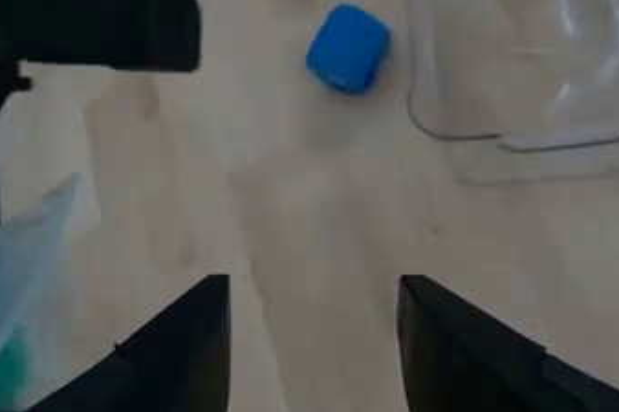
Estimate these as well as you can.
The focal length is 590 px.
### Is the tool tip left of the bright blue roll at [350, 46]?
yes

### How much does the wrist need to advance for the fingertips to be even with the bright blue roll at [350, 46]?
about 37.3cm

